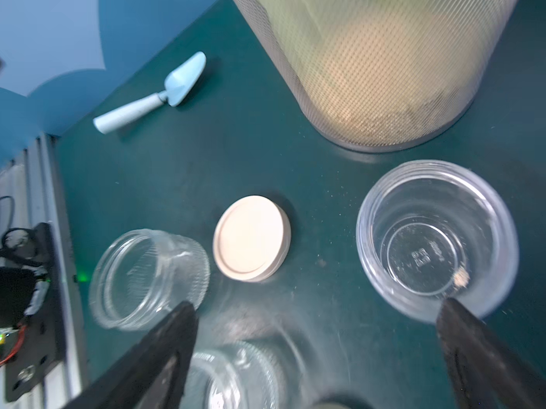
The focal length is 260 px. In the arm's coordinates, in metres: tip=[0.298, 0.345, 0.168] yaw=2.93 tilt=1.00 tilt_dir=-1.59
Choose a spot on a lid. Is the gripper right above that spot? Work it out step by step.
Lid: at (252, 232)
Where the gripper would land: (362, 323)
Offset right in the image ≈ -0.106 m
Offset up in the image ≈ 0.078 m
Image right, in the arm's axes = (cos(yaw), sin(yaw)) = (cos(2.93), sin(2.93)) = (-0.978, 0.210)
Image up, in the arm's axes = (-sin(yaw), cos(yaw)) = (-0.210, -0.978)
Move = offset right * image right + offset up * image up = -0.106 * (-0.978, 0.210) + 0.078 * (-0.210, -0.978) = (0.087, -0.099) m
Goal = tip + move = (0.298, 0.345) + (0.087, -0.099) = (0.385, 0.246) m
Length of the move = sqrt(0.087^2 + (-0.099)^2) = 0.132 m
Lined up (within 0.02 m)? 0.132 >= 0.02, so no
